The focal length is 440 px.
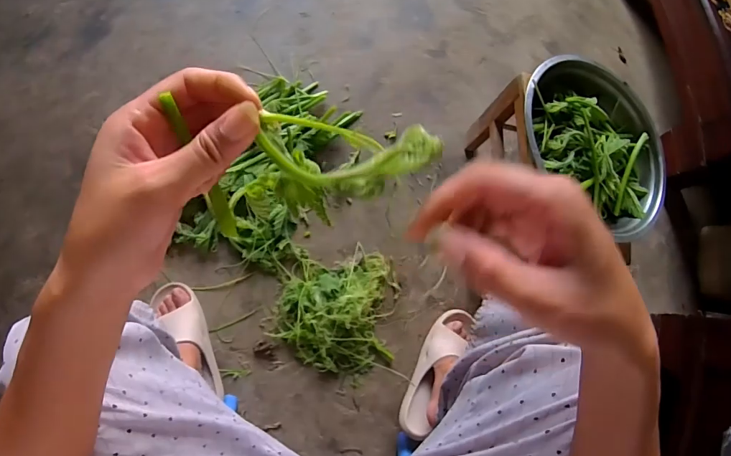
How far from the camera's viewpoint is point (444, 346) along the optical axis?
0.76 meters

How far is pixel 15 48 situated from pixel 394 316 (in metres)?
1.09

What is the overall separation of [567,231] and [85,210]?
0.21 meters

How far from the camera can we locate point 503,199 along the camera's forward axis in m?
0.19

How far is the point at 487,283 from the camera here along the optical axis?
18.9 centimetres

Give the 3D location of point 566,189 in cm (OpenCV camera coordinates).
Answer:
(9.2, -1.9, 18.5)

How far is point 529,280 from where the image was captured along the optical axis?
183mm

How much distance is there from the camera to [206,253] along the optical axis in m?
0.78

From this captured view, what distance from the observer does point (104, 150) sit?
0.574 feet

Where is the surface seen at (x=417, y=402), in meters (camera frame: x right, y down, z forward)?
(0.102, 0.304, 0.745)

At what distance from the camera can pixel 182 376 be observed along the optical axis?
0.43m

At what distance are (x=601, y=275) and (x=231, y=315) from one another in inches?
27.95

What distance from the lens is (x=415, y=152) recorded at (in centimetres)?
20.3

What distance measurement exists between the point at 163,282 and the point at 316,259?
0.29m

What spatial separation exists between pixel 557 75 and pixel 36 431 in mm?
703

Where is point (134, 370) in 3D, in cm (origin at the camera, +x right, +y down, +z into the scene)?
(-20.8, 13.0, 34.9)

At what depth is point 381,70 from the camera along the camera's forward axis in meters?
0.88
